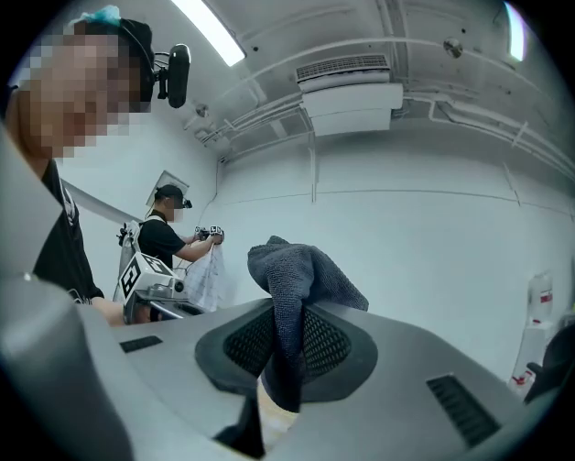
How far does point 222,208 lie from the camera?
6.652 feet

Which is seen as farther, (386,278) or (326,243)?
(326,243)

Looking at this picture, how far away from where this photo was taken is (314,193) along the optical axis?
141.2 cm

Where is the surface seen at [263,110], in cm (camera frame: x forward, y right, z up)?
(144.7, -31.6, 156.6)

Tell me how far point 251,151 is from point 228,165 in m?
0.540

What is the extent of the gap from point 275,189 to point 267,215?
0.374m

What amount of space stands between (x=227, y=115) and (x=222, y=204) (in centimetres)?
144.2

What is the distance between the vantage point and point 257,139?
2055 millimetres

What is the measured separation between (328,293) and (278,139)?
7.232 feet

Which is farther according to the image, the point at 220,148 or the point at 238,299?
the point at 220,148

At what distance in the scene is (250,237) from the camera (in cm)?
157.6

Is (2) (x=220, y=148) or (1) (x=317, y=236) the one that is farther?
(2) (x=220, y=148)

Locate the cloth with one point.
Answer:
[301, 269]

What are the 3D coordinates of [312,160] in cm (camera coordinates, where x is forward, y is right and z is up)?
(151.6, 29.8, 82.5)

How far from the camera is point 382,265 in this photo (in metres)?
0.935

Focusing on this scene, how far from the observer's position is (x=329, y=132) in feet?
4.510

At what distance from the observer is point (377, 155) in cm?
128.2

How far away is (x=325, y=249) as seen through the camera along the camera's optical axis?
3.863ft
